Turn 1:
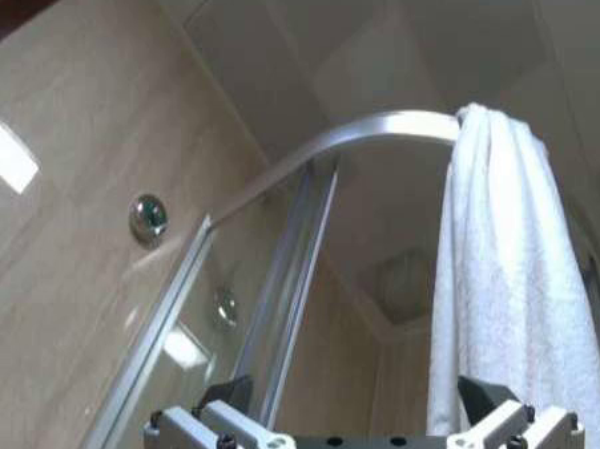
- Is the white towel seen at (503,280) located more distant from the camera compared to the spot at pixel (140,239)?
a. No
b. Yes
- a.
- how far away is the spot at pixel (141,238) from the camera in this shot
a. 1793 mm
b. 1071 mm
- b.
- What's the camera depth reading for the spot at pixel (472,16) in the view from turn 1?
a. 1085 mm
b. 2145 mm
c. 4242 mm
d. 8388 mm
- a.
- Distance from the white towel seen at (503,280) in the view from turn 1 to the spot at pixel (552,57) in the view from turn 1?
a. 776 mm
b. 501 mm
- a.
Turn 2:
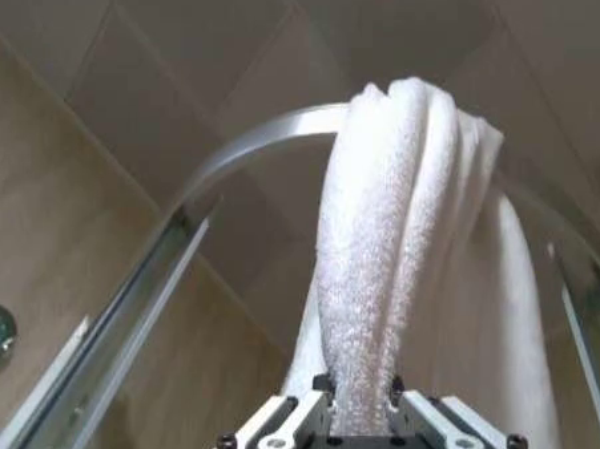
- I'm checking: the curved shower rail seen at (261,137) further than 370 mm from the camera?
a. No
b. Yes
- b.
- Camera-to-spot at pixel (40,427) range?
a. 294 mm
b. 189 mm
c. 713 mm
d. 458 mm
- d.
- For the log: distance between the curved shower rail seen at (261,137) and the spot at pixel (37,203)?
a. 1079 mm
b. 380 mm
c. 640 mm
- c.
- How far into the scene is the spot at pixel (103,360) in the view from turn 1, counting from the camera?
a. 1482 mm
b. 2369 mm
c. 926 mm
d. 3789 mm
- c.
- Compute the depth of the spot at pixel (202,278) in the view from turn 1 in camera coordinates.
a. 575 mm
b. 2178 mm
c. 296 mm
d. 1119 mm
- d.
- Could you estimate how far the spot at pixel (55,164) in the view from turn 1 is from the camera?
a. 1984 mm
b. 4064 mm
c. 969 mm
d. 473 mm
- c.
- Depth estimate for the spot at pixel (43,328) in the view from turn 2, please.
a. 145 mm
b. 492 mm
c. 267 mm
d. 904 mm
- d.
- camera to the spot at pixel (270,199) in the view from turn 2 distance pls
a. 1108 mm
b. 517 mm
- a.
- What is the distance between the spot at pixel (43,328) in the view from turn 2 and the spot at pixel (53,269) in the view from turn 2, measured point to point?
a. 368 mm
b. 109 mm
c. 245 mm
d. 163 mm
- b.
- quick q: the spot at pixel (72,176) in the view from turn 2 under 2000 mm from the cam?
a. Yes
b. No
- a.
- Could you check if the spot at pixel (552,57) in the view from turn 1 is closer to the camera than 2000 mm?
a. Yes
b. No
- a.
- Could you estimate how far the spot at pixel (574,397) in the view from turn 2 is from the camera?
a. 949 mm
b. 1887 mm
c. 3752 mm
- a.
